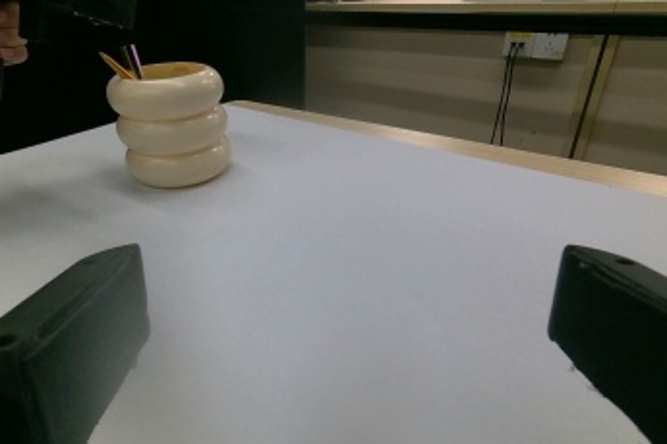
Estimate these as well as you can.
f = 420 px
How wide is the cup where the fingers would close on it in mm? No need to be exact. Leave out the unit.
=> 96
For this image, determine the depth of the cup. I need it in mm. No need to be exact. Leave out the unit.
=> 355
